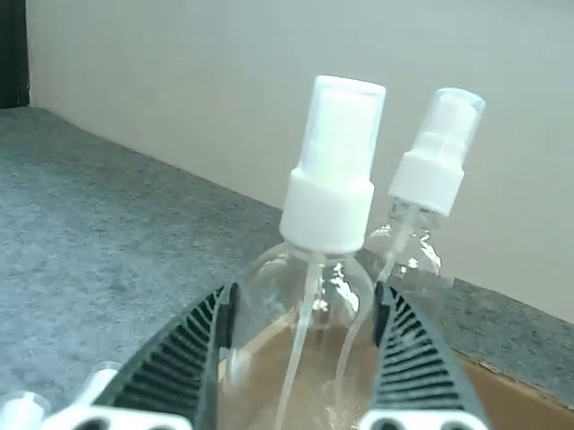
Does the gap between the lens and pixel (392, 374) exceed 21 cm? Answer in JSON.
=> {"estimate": false}
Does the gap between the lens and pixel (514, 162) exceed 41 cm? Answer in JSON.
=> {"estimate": false}
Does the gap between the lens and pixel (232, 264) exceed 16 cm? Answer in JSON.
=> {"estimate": true}
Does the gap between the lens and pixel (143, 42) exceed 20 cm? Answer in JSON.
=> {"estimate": true}
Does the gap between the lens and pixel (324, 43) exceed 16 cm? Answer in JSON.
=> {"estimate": true}
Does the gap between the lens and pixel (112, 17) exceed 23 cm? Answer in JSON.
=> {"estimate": true}
